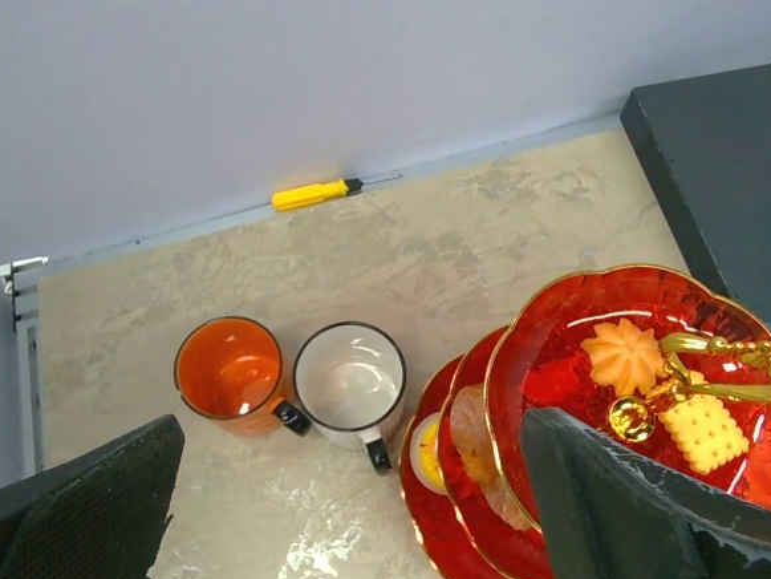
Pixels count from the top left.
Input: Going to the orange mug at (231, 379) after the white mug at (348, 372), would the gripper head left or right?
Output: left
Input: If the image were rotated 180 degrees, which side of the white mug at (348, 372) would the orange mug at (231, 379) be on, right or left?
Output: right
